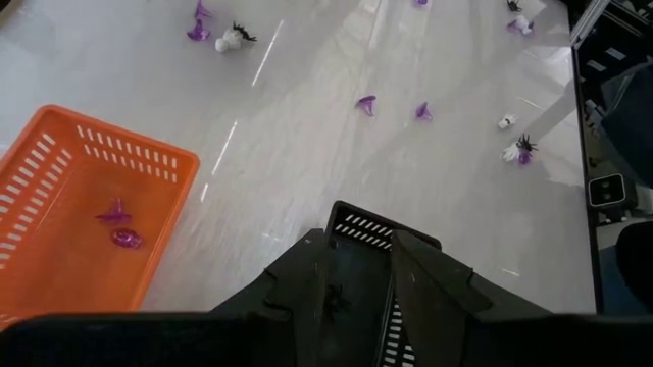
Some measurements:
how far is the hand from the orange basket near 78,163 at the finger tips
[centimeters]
That's about 28.0 cm.

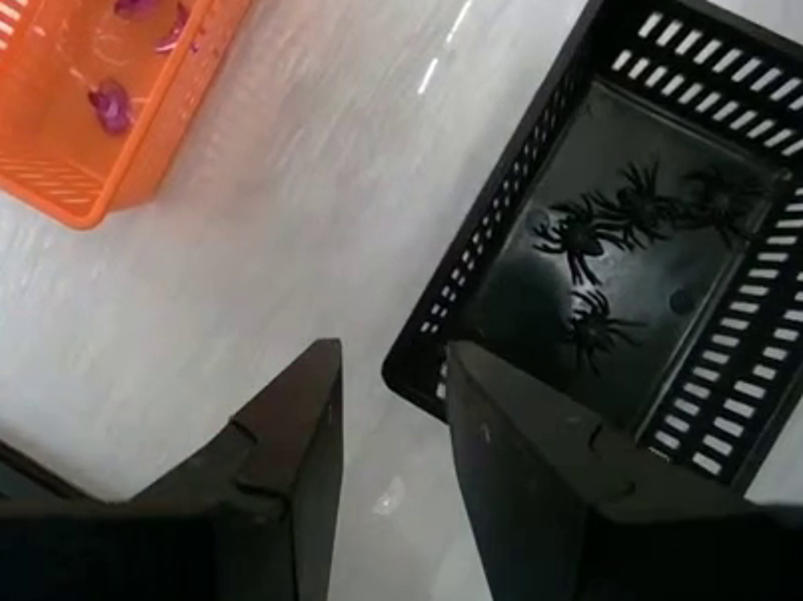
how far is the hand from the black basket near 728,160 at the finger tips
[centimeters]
That's about 20.1 cm.

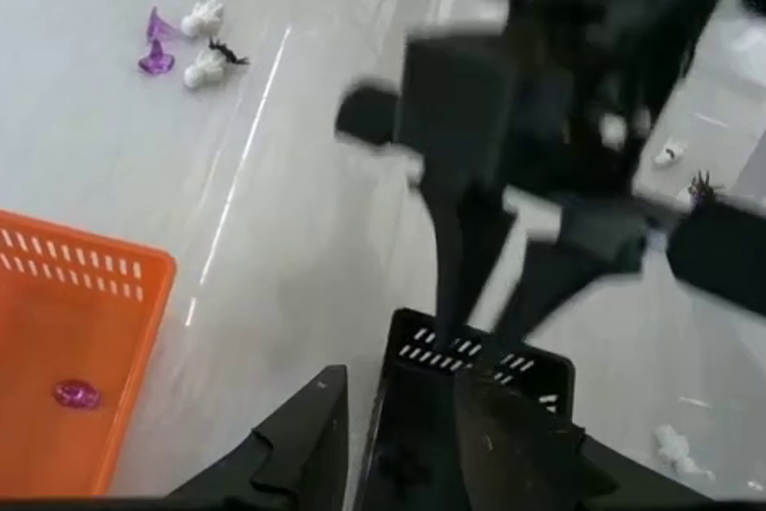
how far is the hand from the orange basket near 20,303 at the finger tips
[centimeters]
That's about 26.3 cm.

